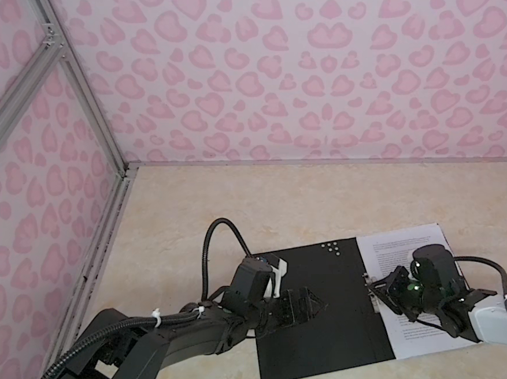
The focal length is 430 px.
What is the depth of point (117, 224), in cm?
112.3
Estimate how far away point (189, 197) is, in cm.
116.6
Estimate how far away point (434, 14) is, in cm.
95.0
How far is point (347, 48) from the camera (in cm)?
100.9
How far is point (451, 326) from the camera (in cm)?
68.5
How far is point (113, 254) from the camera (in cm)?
105.3
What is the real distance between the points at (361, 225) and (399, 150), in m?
0.286
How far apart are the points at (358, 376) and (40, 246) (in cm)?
72.2
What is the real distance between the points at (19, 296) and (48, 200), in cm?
21.5
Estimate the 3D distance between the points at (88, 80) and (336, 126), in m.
0.634
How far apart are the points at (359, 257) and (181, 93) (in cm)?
60.4
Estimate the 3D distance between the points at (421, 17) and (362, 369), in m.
0.764
